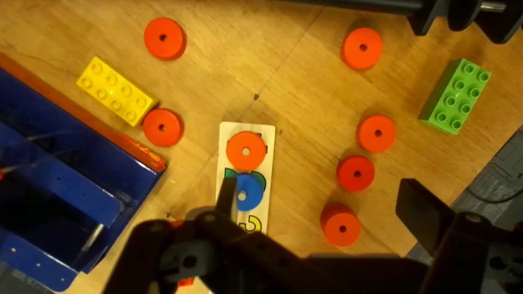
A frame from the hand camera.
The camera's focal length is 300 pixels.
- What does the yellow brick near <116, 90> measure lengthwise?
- about 66 mm
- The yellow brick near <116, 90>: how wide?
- about 32 mm
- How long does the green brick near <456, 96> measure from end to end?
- about 63 mm
